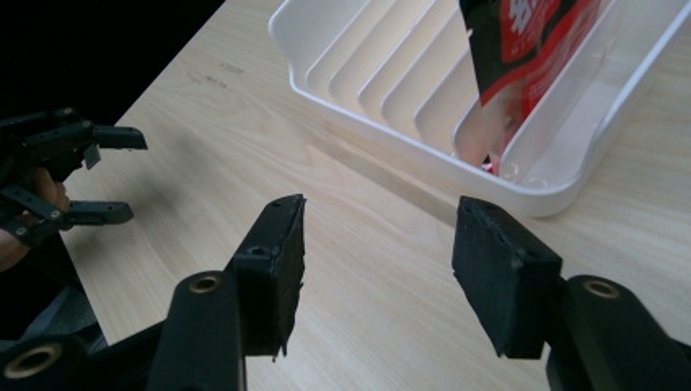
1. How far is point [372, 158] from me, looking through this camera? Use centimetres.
About 28.5 centimetres.
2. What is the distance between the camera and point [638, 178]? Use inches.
Its depth is about 7.8 inches.
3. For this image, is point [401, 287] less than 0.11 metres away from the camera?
no
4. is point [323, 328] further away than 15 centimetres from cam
yes
